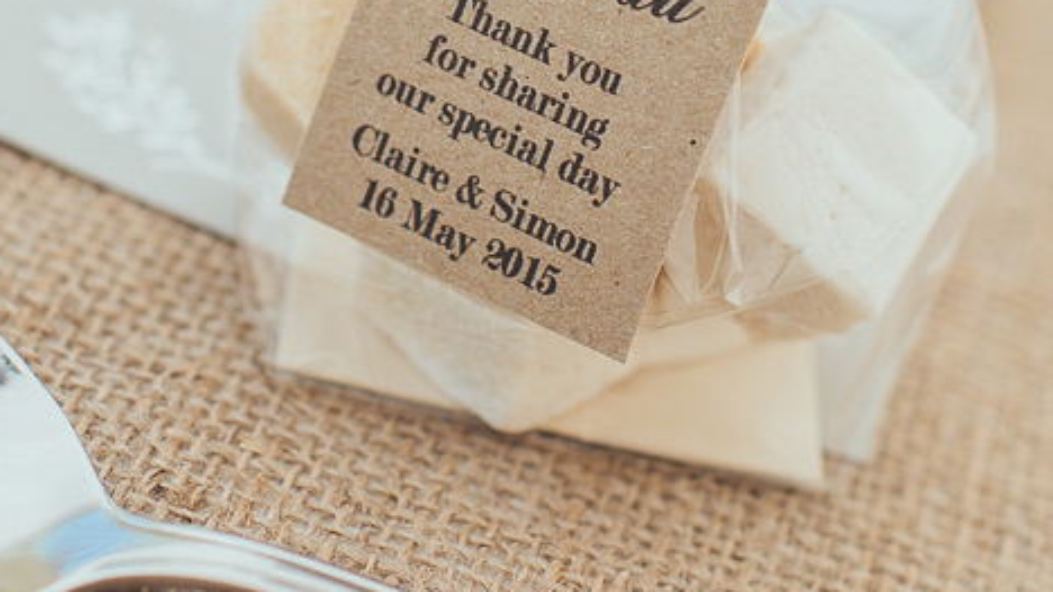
How far is the stack of marshmallow near x=714, y=296 from where the picture was taken, in centimetres? Reply in plain English. I'd say 21.9 centimetres.
Length of the stack of marshmallow near x=714, y=296, in centimetres? Reply in plain English. Approximately 6.9 centimetres.
